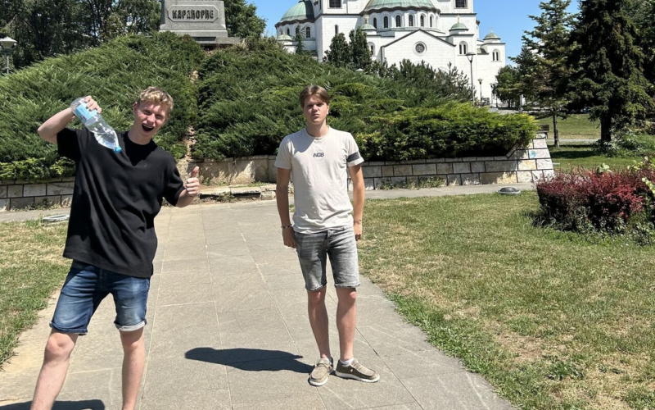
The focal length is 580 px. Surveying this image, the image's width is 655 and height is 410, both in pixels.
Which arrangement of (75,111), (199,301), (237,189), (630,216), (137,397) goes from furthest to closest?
1. (237,189)
2. (630,216)
3. (199,301)
4. (137,397)
5. (75,111)

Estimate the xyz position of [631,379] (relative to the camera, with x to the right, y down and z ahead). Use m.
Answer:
(1.76, 1.01, 3.35)

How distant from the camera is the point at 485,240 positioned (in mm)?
7246

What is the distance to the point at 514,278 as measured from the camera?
550 cm

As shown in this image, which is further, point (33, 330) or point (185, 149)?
point (185, 149)

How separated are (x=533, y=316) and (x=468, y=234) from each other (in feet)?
10.5

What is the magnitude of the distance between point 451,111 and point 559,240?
662 cm

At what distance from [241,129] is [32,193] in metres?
4.33

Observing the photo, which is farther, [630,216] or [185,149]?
[185,149]

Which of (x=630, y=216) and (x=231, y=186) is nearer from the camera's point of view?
(x=630, y=216)

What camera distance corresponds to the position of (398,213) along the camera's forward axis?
9.42 meters

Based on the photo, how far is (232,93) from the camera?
15289mm

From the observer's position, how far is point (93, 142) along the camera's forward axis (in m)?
2.81

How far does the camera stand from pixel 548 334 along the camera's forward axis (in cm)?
406

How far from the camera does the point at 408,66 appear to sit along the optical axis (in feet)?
87.4

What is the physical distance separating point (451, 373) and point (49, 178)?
9.84 metres

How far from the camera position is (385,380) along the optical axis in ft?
11.5

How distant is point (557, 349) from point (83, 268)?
2958 millimetres

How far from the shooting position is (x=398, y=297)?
16.8ft

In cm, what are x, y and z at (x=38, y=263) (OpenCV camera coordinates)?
(-330, 67, 661)

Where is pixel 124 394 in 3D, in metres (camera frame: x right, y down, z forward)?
(-1.04, 0.97, 2.96)

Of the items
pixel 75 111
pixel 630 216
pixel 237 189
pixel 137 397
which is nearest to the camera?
pixel 75 111

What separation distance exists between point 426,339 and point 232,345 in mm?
1392
